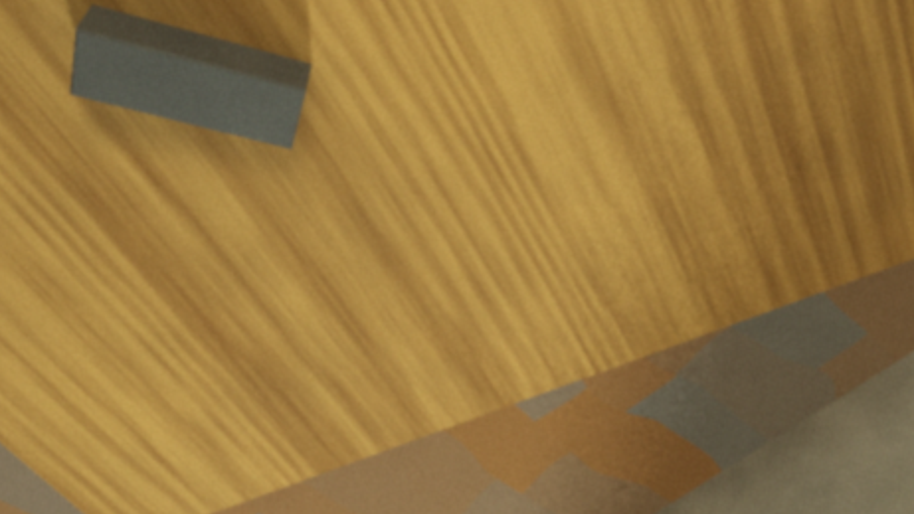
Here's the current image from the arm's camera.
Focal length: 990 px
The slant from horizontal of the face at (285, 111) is 1°.
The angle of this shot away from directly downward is 38°.
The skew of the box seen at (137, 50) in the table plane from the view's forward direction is 72°.
